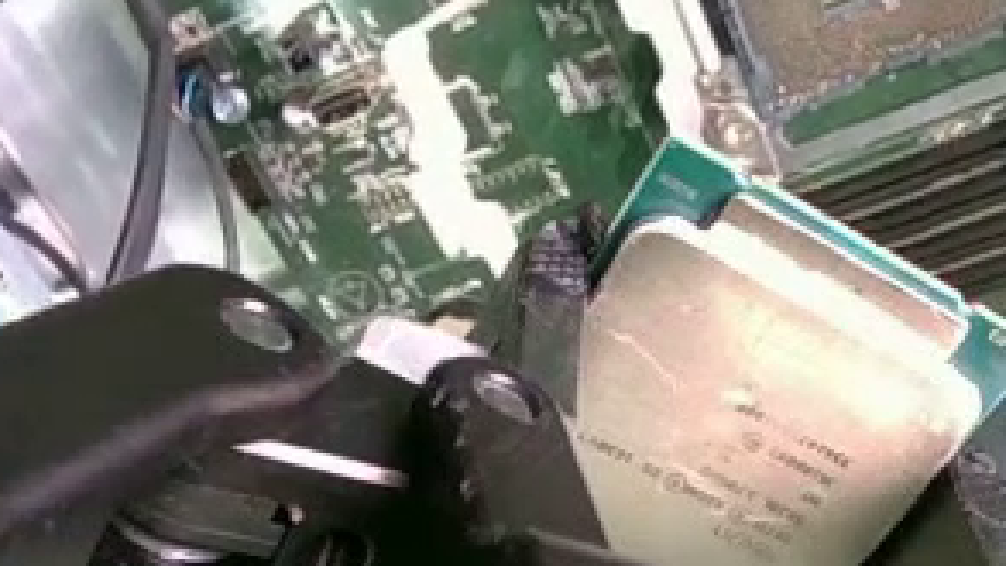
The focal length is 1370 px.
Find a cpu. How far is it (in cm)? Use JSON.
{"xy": [763, 444], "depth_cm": 14.8}
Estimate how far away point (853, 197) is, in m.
0.299
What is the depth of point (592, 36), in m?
0.283
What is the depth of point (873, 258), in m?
0.147
